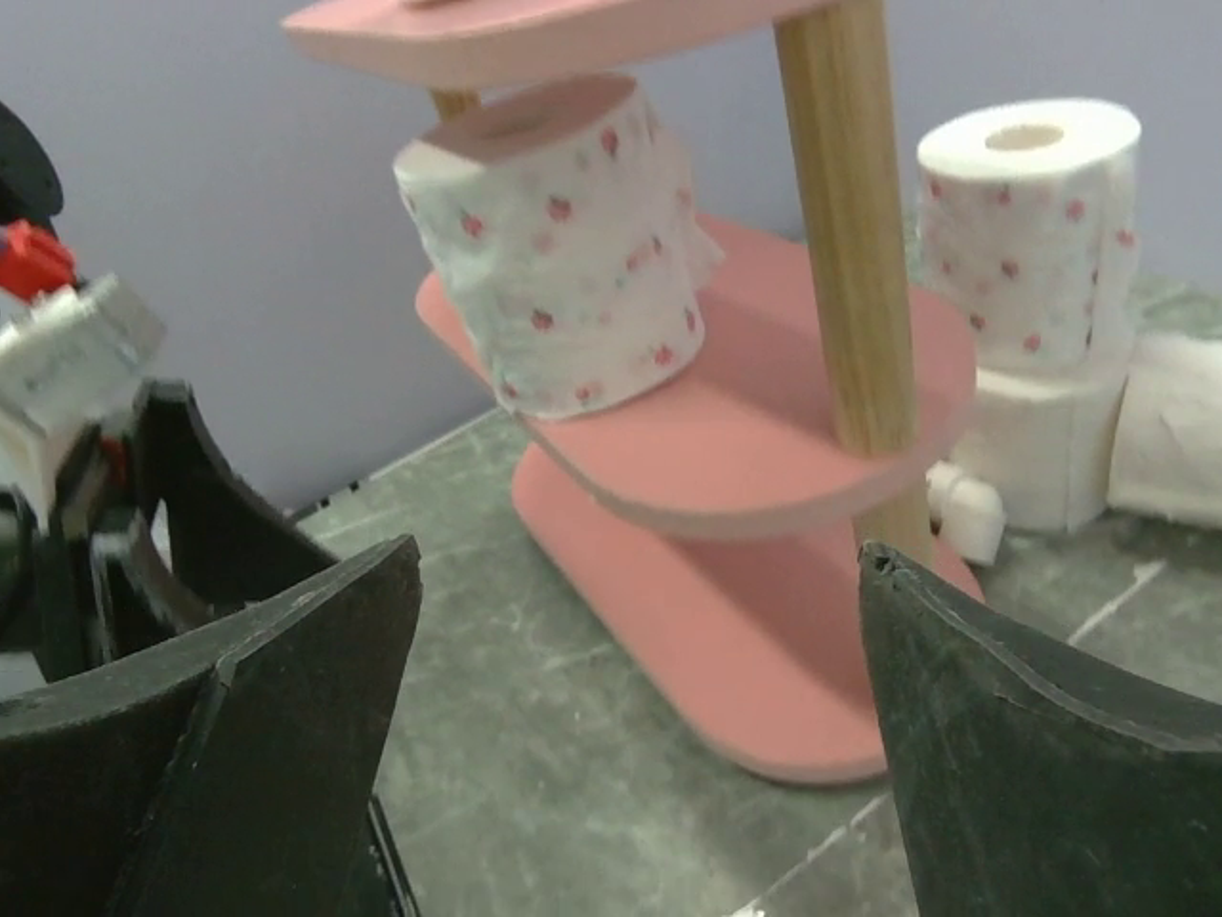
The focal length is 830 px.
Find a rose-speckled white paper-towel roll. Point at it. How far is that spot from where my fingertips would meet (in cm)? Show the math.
Where the fingertips would meet: pixel (631, 559), depth ≈ 14.9 cm
Rose-speckled white paper-towel roll: pixel (1028, 243), depth ≈ 42.0 cm
Ahead = object depth - fingertip depth = 42.0 - 14.9 = 27.1 cm
Right of the fingertips ≈ 19.1 cm
Down from the fingertips ≈ -12.6 cm
Total distance = sqrt(ahead^2 + right^2 + down^2) = sqrt(27.1^2 + 19.1^2 + (-12.6)^2) = 35.5 cm
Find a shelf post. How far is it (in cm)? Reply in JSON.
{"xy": [831, 39], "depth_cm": 21.6}
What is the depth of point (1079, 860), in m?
0.069
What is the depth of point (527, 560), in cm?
60.4
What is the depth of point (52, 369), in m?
0.242
